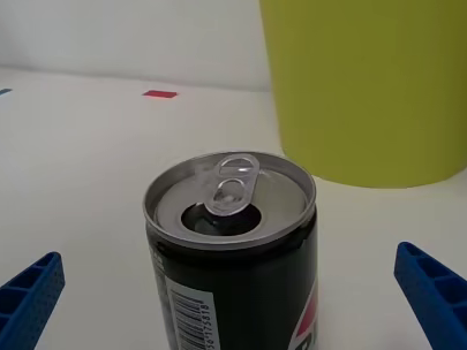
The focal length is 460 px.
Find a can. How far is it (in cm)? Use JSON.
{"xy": [234, 260], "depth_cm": 11.9}
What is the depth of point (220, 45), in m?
0.536
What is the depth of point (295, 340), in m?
0.136
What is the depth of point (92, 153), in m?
0.422
